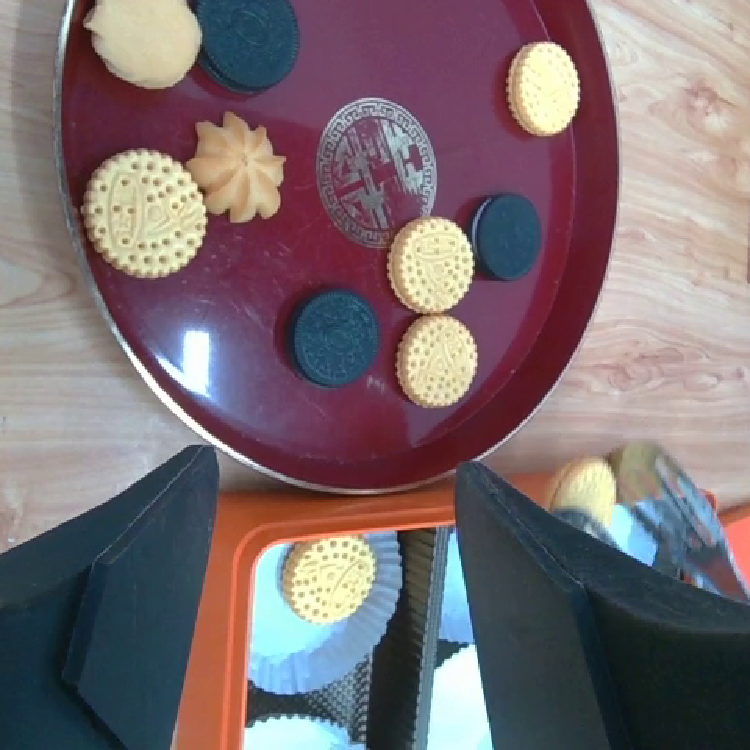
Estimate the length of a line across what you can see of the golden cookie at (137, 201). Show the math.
True size ≈ 4.7 cm
Edge pixels: (115, 157), (173, 272)
Size in the image = √((173 − 115)² + (272 − 157)²) = 129 px
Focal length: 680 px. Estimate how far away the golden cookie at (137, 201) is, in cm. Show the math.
Depth = focal length × true size / size in the image = 680 × 4.7 / 129 = 24.8 cm
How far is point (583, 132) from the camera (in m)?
0.39
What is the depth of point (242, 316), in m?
0.30
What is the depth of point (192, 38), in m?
0.26
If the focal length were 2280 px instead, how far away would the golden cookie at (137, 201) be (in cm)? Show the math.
Depth = focal length × true size / size in the image = 2280 × 4.7 / 129 = 83.1 cm
